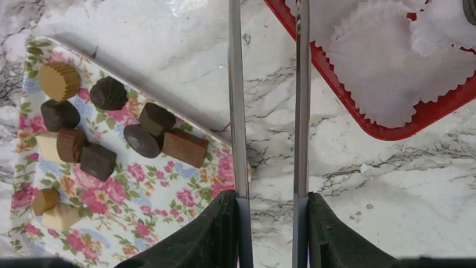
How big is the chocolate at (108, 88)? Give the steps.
Actual size ≈ 2.7 cm
Endpoints: (108, 77), (108, 110)
Apparent size = 110 − 77 = 33 px
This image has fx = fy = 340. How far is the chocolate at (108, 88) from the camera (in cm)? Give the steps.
Distance = focal length × actual size / apparent size = 340 × 2.7 / 33 = 27.8 cm
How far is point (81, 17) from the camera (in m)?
0.269
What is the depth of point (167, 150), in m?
0.284
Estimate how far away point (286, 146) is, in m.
0.279
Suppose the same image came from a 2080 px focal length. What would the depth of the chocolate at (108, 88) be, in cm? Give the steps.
Distance = focal length × actual size / apparent size = 2080 × 2.7 / 33 = 170.2 cm
